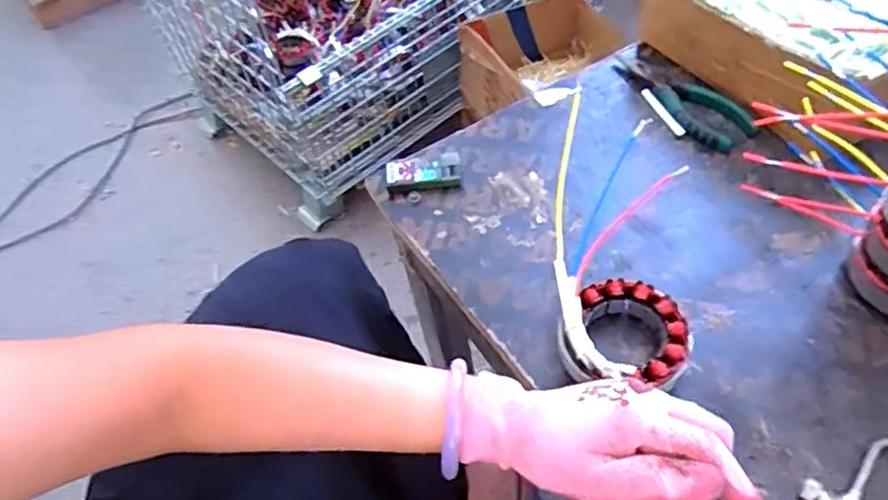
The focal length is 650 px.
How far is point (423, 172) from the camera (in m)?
0.585
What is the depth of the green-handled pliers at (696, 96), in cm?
62.3
